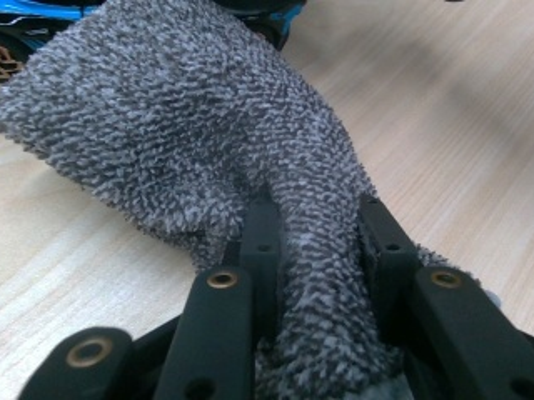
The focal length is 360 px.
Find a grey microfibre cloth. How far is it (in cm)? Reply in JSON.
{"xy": [199, 142], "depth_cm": 9.0}
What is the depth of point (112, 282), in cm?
11.2
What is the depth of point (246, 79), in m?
0.09
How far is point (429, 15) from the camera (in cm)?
20.1
